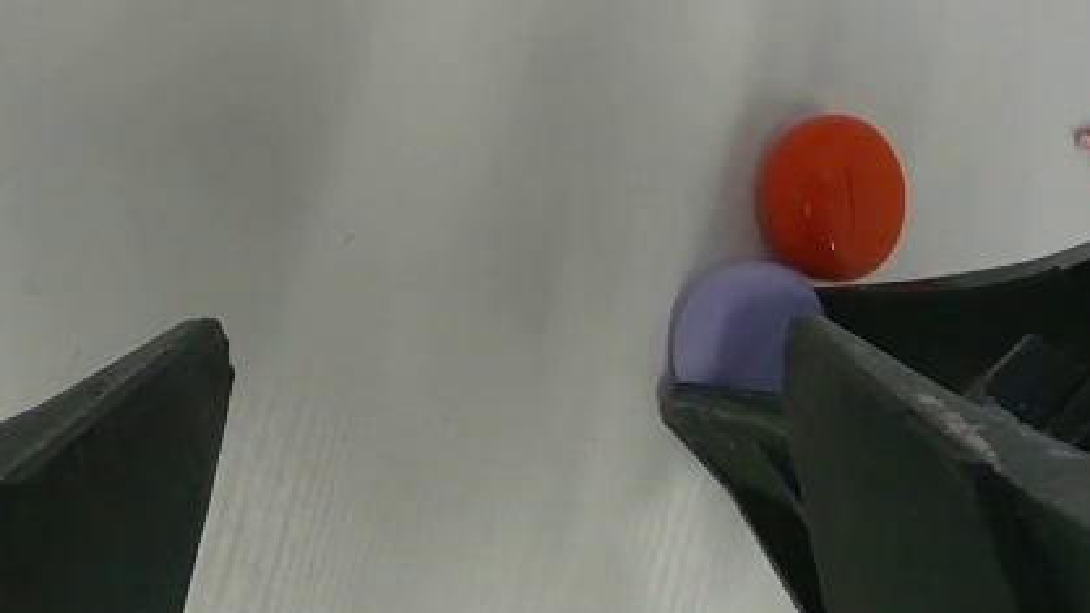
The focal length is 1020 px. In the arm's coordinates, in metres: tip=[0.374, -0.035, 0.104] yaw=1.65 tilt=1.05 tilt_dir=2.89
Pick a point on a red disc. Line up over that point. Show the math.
Red disc: at (827, 183)
Where the gripper would land: (302, 321)
Offset right in the picture ≈ 0.144 m
Offset up in the picture ≈ 0.036 m
Picture right, in the arm's axes = (cos(yaw), sin(yaw)) = (cos(1.65), sin(1.65)) = (-0.079, 0.997)
Picture up, in the arm's axes = (-sin(yaw), cos(yaw)) = (-0.997, -0.079)
Move = offset right × picture right + offset up × picture up = 0.144 × (-0.079, 0.997) + 0.036 × (-0.997, -0.079) = (-0.047, 0.141) m
Goal = tip + move = (0.374, -0.035) + (-0.047, 0.141) = (0.327, 0.106) m
Length of the move = √((-0.047)² + 0.141²) = 0.149 m
Lined up already (within 0.02 m)? 0.149 ≥ 0.02, so no
